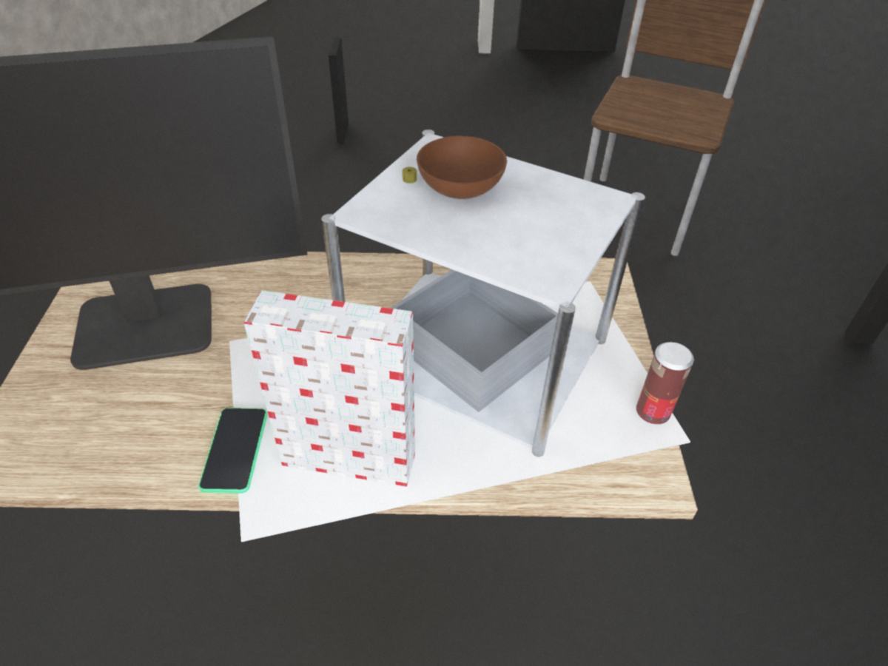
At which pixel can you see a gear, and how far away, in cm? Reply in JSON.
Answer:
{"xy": [409, 175], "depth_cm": 95.9}

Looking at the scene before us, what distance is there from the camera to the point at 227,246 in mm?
1087

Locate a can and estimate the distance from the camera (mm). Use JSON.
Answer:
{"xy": [664, 382], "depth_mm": 970}

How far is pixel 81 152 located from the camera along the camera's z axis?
0.93 m

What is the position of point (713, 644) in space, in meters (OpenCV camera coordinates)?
(0.622, 0.719, 1.570)

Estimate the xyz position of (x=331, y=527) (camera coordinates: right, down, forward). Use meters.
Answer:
(-0.292, 0.502, 1.759)

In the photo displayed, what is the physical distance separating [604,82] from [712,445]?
231.7 cm

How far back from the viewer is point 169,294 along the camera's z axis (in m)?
1.21

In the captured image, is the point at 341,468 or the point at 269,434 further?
the point at 269,434

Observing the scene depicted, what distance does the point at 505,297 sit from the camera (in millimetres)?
1148

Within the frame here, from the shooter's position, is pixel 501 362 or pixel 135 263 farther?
pixel 135 263

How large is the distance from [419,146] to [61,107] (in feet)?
1.59

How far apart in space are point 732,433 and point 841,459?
0.30m

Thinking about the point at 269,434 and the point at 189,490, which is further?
the point at 269,434

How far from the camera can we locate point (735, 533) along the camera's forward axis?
176.9cm

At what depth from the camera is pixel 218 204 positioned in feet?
3.39

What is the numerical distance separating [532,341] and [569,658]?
2.928 feet

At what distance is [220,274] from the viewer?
4.158 ft

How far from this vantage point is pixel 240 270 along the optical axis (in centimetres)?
127.6
